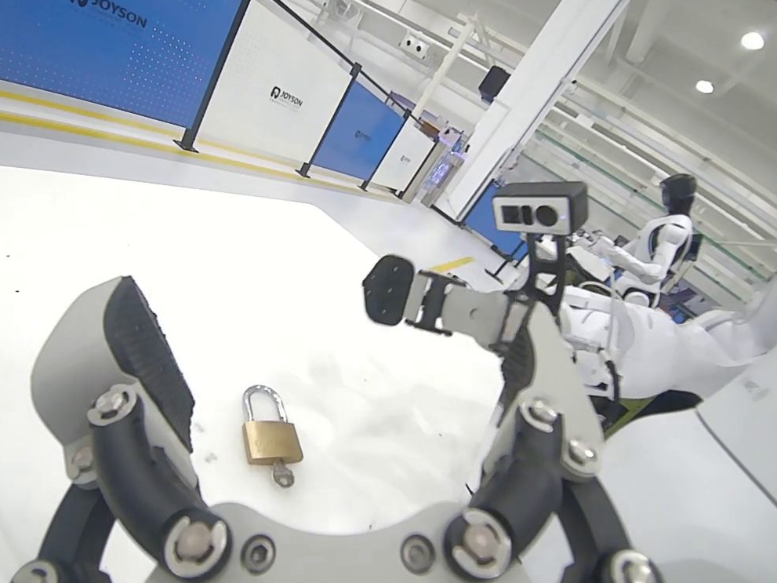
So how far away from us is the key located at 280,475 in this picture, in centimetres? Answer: 29.1cm
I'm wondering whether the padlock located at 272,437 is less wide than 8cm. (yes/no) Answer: Yes
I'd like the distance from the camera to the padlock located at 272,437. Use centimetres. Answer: 30.8cm
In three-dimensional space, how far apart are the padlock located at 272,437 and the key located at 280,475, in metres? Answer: 0.031m
